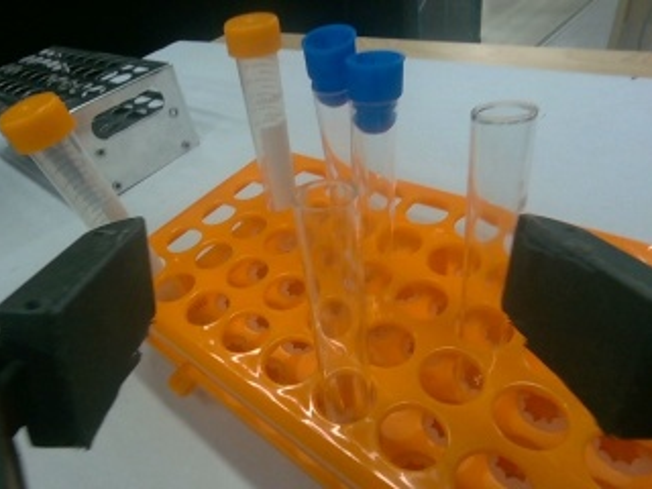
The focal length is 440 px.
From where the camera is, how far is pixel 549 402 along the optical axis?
12.5 centimetres

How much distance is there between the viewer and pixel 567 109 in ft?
1.075

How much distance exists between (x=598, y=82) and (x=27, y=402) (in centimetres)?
40.9

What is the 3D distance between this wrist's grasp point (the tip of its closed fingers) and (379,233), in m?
0.058

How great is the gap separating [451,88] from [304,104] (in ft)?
0.427

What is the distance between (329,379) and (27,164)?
43.4 centimetres

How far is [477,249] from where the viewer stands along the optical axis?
129mm

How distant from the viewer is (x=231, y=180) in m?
0.240

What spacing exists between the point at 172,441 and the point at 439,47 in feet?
1.624

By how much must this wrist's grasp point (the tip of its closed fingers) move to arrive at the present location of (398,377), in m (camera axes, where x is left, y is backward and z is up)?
(-0.020, -0.023, -0.034)

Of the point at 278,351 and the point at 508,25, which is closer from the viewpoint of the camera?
the point at 278,351

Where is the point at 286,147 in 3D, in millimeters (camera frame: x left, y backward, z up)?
(18, -195, 43)

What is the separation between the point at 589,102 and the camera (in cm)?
32.8

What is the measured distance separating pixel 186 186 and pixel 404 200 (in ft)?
0.663

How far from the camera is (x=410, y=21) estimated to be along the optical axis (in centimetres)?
151.1

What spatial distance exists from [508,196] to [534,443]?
0.210 ft

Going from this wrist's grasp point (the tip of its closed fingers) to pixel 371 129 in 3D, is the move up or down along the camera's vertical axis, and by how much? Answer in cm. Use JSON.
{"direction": "up", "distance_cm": 4.0}

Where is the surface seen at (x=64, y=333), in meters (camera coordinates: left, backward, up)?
(0.039, -0.063, -0.013)

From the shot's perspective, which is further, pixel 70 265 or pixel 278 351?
pixel 278 351

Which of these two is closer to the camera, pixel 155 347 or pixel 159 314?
pixel 159 314

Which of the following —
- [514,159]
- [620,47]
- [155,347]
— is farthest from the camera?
[620,47]

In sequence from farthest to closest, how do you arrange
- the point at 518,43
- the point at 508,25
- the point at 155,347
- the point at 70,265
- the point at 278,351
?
the point at 508,25 > the point at 518,43 > the point at 155,347 > the point at 278,351 > the point at 70,265

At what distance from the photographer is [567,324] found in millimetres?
80

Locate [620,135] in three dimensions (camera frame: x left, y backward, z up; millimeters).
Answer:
(-186, -292, 69)

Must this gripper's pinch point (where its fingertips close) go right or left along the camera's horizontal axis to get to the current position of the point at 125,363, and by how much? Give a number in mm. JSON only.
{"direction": "left", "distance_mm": 39}

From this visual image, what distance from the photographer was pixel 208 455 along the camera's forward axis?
0.176 m

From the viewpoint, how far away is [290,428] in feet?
0.435
